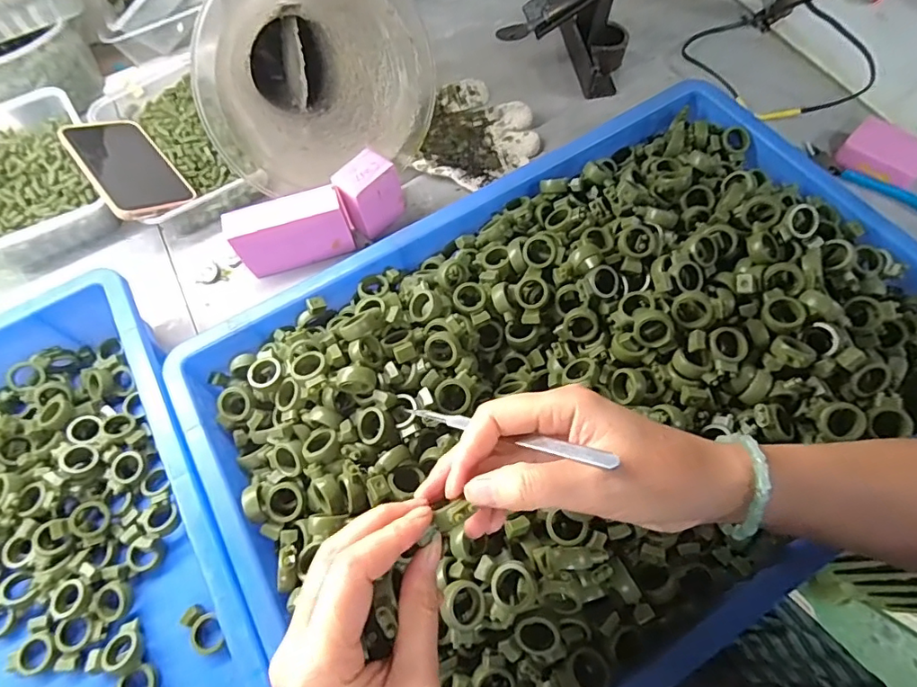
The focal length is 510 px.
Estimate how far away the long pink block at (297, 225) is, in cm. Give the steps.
Edges: (231, 248), (347, 216)
Physical size across the line of sight ~ 11.9 cm
Apparent size = sqrt((347 - 231)**2 + (248 - 216)**2) = 120 px
Distance from the camera = focal length * physical size / apparent size = 510 * 11.9 / 120 = 50.6 cm
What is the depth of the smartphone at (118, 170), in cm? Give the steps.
Edges: (58, 131), (196, 198)
Physical size across the line of sight ~ 16.2 cm
Apparent size = sqrt((196 - 58)**2 + (198 - 131)**2) = 153 px
Distance from the camera = focal length * physical size / apparent size = 510 * 16.2 / 153 = 54.0 cm
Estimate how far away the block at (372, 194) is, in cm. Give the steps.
Edges: (354, 156), (389, 227)
Physical size across the line of sight ~ 8.0 cm
Apparent size = sqrt((389 - 354)**2 + (227 - 156)**2) = 79 px
Distance from the camera = focal length * physical size / apparent size = 510 * 8.0 / 79 = 51.6 cm
